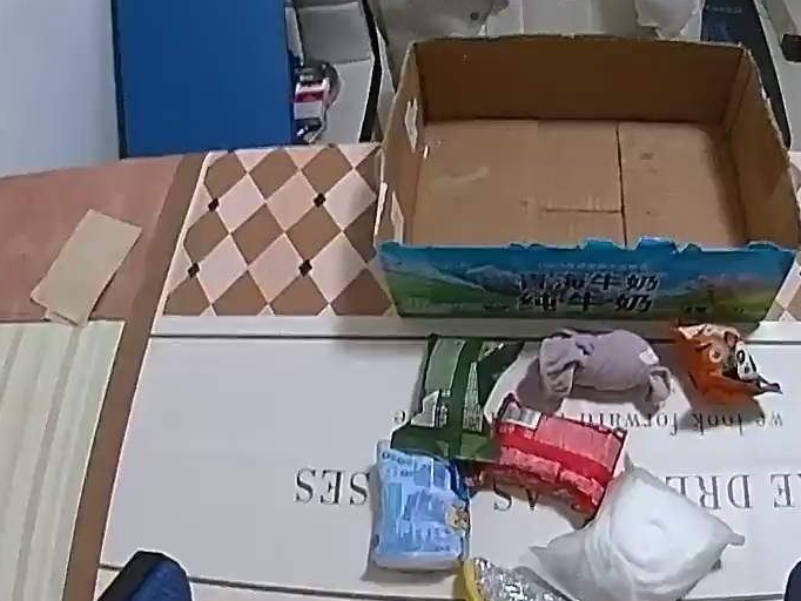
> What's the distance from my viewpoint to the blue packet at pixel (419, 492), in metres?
0.52 metres or so.
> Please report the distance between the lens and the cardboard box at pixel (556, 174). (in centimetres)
Roughly 69 centimetres.
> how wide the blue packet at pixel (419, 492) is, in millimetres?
71 millimetres wide.
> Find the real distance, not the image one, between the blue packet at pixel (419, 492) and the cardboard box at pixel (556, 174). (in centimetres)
My estimate is 34 centimetres.
